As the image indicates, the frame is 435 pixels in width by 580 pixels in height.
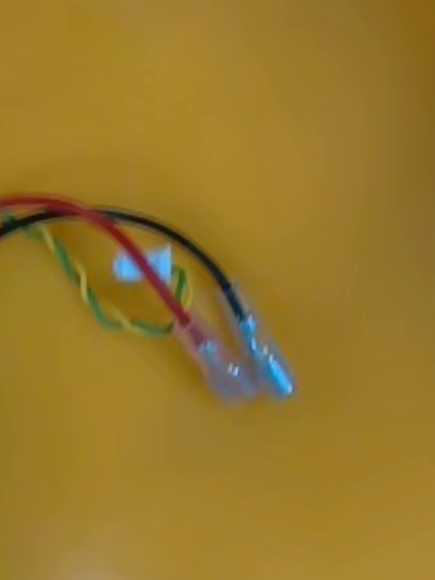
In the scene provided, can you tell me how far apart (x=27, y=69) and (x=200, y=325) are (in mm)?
53

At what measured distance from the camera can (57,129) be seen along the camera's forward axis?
0.430 feet

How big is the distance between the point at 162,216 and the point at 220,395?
1.43 inches

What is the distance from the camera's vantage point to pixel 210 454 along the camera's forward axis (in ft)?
0.51

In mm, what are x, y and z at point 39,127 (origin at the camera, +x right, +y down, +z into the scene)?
(-29, -27, 130)

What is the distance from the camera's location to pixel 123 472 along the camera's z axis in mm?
152

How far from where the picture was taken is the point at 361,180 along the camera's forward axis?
143 mm

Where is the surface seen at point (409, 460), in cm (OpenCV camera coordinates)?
(3.8, 3.4, 16.3)

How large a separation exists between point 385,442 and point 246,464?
0.092ft

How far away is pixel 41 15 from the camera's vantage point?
4.93 inches

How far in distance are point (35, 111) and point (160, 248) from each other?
31mm

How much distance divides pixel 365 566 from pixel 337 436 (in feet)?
0.11

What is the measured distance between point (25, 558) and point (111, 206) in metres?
0.07

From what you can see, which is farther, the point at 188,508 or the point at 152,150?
the point at 188,508

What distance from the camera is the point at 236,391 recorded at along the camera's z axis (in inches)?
5.94

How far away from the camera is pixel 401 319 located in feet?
0.50

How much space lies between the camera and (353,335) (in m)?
0.15

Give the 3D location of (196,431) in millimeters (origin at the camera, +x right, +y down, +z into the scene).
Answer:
(-4, 27, 152)

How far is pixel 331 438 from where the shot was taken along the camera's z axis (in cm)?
15.8

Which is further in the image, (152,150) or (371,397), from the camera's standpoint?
(371,397)
